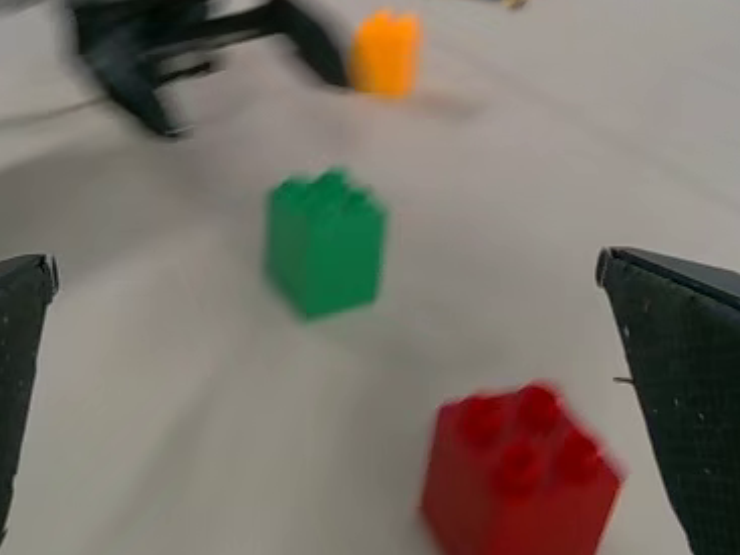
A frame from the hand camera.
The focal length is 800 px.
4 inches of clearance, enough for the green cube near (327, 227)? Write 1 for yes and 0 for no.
1
